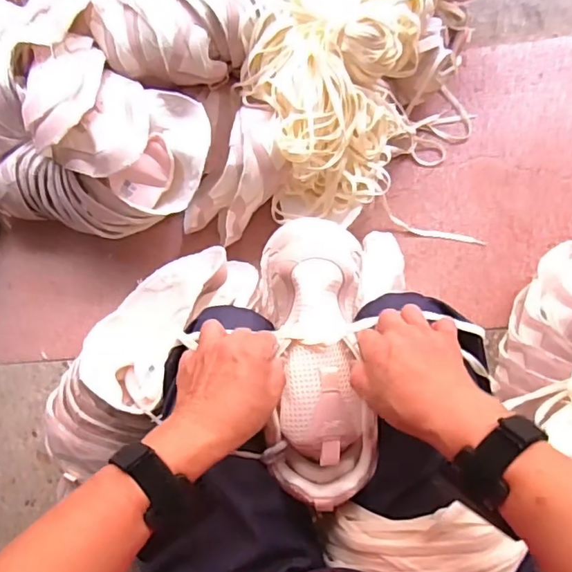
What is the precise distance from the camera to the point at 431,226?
2.993 feet

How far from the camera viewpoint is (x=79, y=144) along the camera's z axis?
77.3 cm

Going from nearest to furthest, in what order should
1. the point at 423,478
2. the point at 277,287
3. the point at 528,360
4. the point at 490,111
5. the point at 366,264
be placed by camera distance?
the point at 423,478 → the point at 277,287 → the point at 366,264 → the point at 528,360 → the point at 490,111

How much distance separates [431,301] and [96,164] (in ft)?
1.683

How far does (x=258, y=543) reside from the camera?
0.412 m

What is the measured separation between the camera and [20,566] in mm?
263

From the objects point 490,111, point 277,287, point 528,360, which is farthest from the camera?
point 490,111

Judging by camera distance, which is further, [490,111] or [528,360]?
[490,111]

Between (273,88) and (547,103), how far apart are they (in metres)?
0.496

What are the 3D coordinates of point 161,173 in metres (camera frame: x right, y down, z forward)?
(-0.191, -0.169, 0.810)

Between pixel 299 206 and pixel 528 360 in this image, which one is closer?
pixel 528 360

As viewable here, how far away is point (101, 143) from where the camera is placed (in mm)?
759

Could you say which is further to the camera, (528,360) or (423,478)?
(528,360)

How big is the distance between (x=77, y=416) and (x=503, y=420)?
462 mm

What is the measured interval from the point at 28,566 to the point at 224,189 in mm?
629

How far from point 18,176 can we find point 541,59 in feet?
2.996

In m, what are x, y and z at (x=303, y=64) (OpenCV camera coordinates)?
(0.024, -0.311, 0.775)

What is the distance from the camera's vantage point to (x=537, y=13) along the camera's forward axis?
1009 millimetres

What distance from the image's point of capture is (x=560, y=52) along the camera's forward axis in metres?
0.962

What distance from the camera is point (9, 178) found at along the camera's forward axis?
86.6 centimetres

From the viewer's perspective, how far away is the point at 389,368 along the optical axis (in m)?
0.380

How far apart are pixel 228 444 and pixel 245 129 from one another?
559mm

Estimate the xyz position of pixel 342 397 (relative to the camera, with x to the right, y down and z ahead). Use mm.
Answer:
(48, 97, 444)
